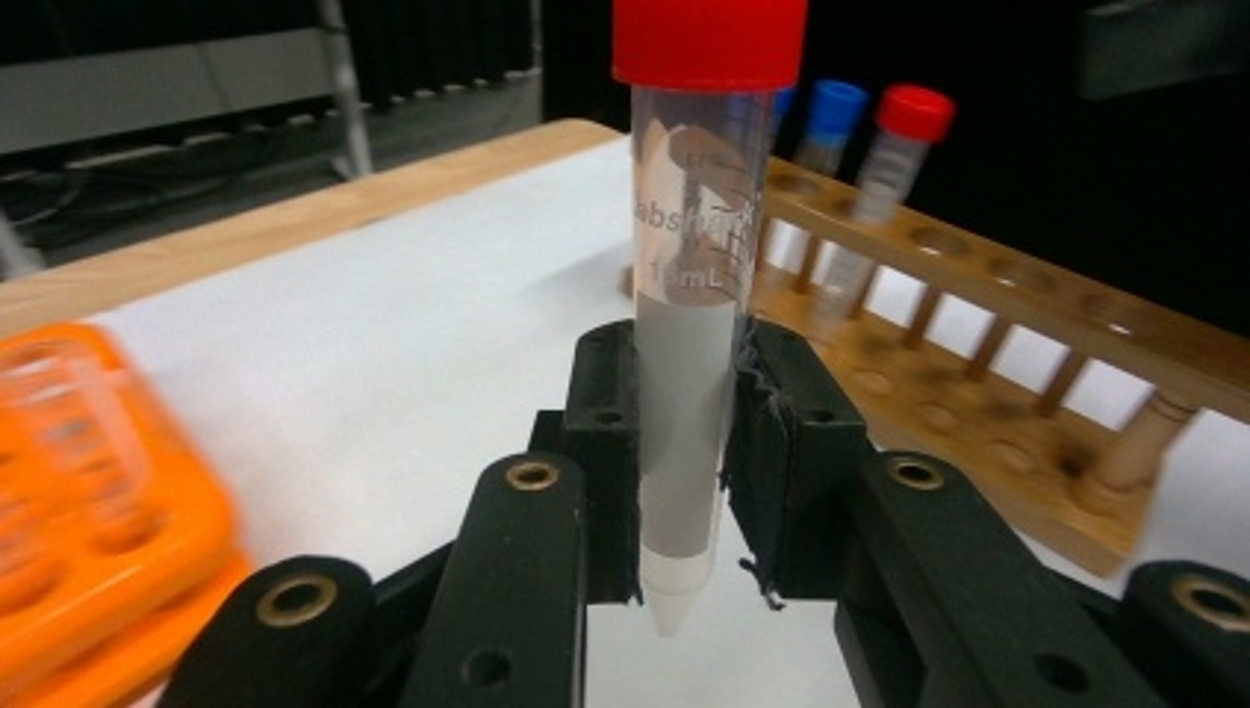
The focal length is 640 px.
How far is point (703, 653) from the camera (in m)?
0.197
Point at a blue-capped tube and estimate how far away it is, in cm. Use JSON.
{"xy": [823, 134], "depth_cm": 24.1}
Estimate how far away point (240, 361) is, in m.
0.283
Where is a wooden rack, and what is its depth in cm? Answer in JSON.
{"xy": [1033, 411], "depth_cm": 27.2}
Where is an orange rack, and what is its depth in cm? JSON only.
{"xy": [89, 488], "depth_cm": 17.2}
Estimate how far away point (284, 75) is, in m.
1.518
